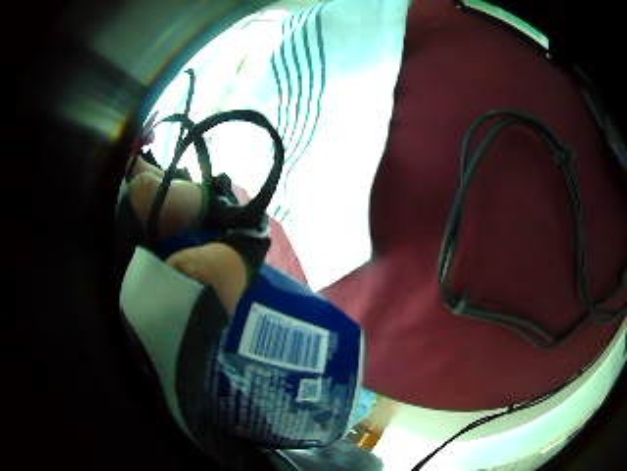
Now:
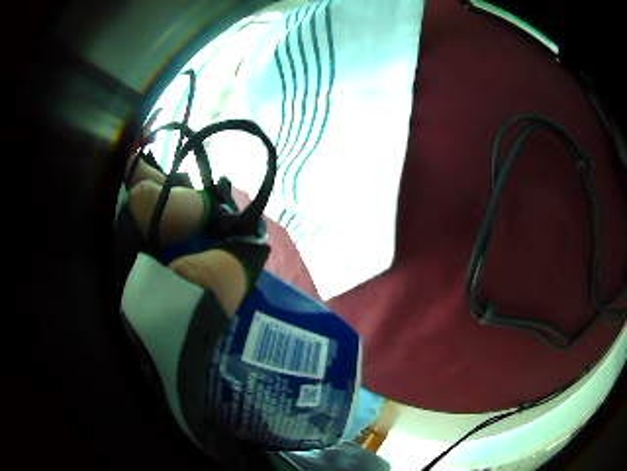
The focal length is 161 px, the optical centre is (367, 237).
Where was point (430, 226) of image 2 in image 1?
[406, 220]
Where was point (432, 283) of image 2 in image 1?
[410, 274]
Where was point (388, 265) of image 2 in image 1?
[368, 257]
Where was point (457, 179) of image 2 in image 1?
[431, 175]
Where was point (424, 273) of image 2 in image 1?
[402, 265]
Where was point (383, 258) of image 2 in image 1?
[365, 250]
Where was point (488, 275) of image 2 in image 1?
[464, 267]
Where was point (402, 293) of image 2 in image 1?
[383, 284]
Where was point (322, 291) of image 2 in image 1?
[313, 283]
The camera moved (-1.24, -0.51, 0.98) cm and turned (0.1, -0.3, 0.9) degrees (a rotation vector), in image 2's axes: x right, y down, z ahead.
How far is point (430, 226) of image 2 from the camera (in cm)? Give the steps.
In image 1: (406, 220)
Lens distortion: small
With the camera's turn undone = (406, 220) rotated by (-0.1, 0.3, -0.9) degrees = (407, 220)
Disparity in x = 407 - 430 = -23 px
Pixels from centre = 407 - 367 = 40 px
Depth = (focal length * move right - pixels from centre * move ahead) / disparity = (161 * (-1.24) - 40 * 0.98) / (-23) = (-199.64 - 39.2) / (-23) = -238.84 / (-23) = 10.4 cm
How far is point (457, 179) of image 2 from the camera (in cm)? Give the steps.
In image 1: (431, 175)
Lens distortion: too large to triangulate
Estimated depth ~ 7.9 cm
